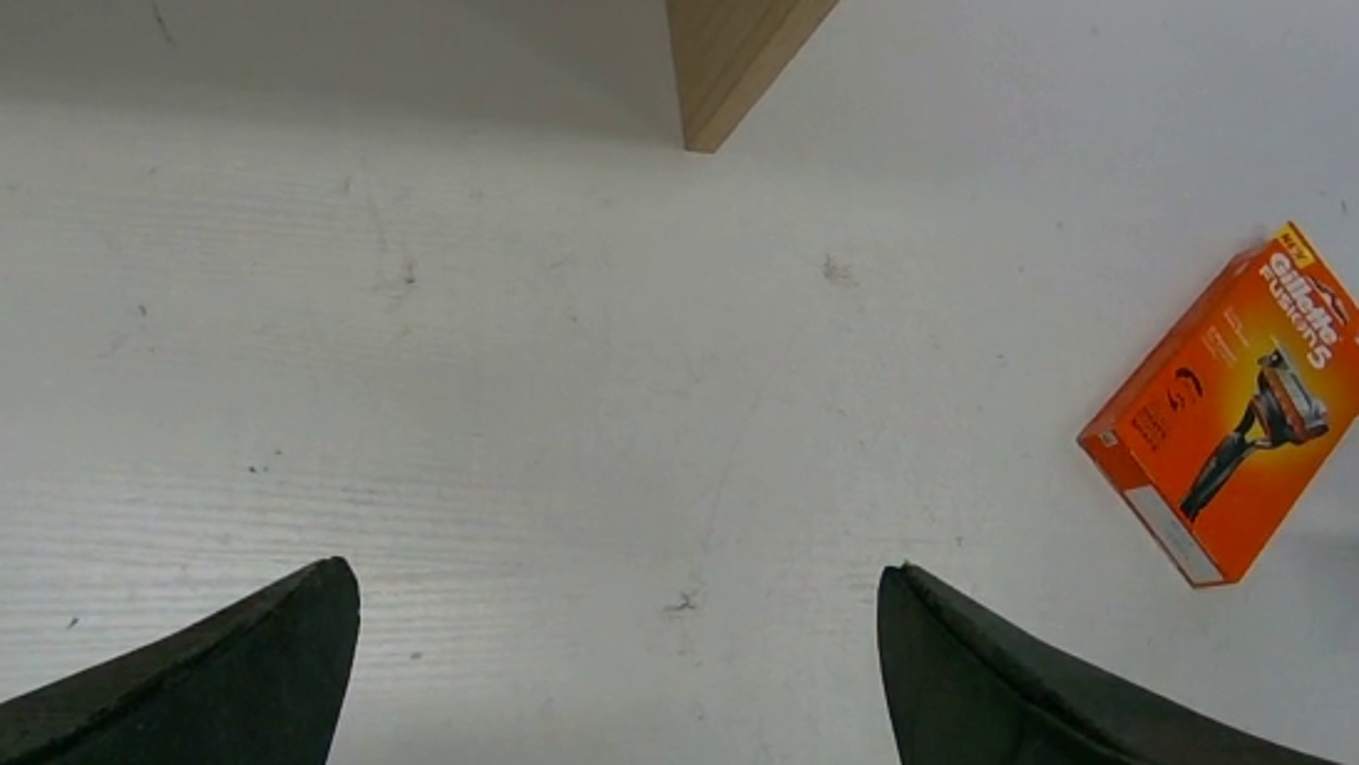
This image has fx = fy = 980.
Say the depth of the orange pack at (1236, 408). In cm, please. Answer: 48.8 centimetres
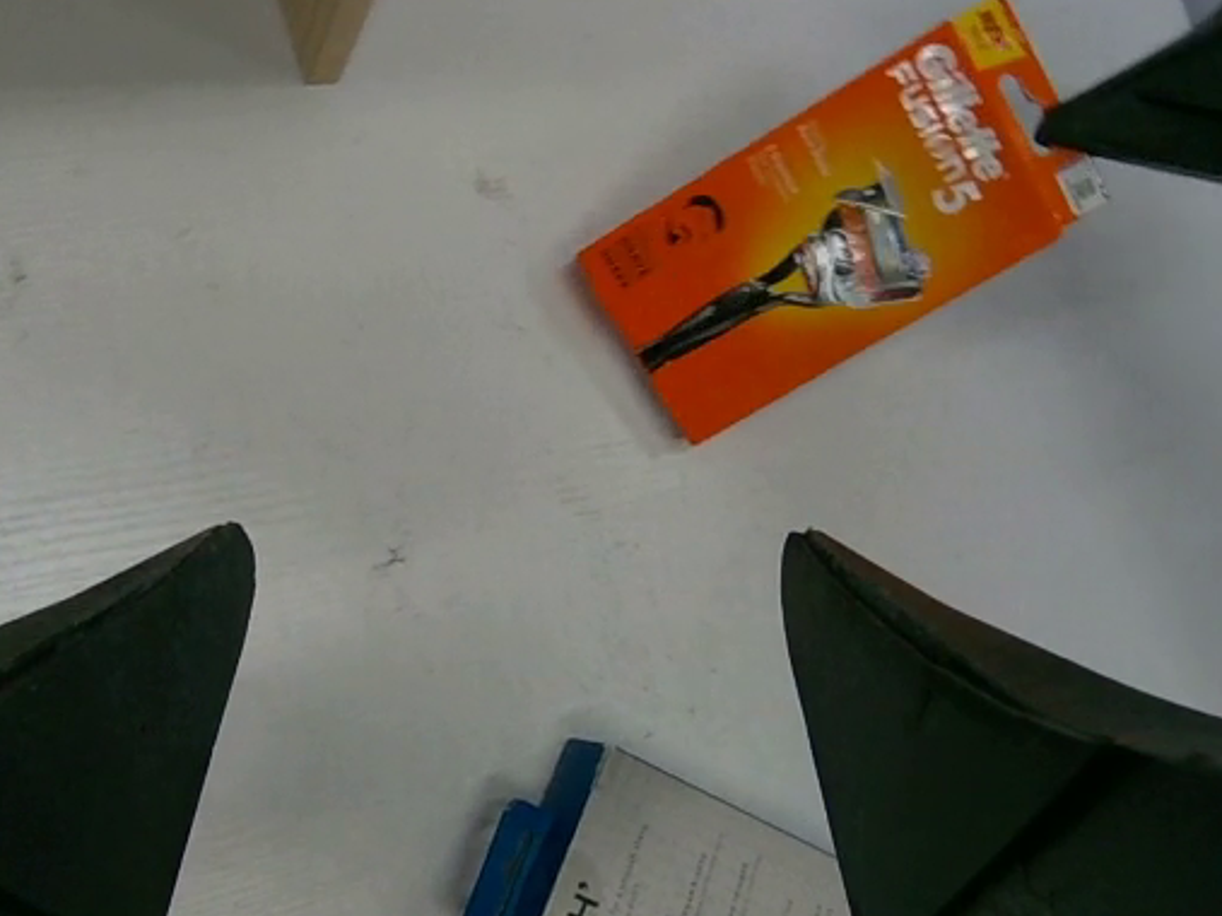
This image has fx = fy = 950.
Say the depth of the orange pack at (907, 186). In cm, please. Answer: 38.6 centimetres
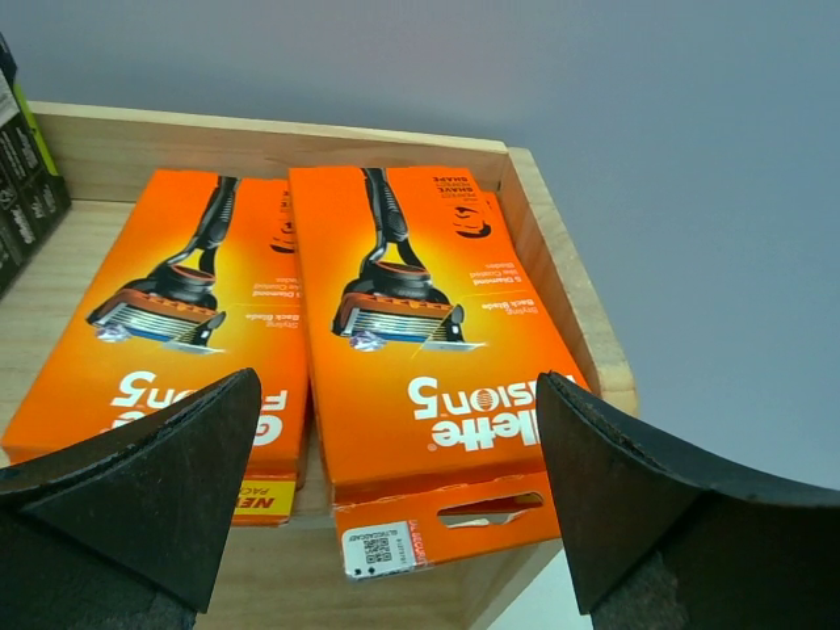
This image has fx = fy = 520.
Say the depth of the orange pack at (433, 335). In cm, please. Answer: 20.0 centimetres
